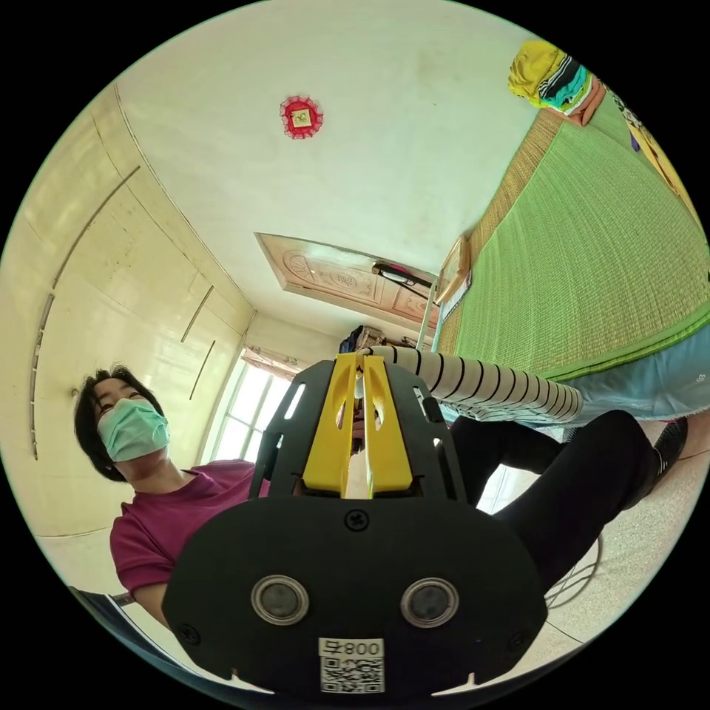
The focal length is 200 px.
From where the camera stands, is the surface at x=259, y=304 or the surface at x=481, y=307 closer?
The surface at x=481, y=307.
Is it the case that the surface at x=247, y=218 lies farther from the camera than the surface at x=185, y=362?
No.
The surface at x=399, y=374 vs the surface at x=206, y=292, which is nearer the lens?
The surface at x=399, y=374.
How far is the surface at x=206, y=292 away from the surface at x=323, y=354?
7 ft.
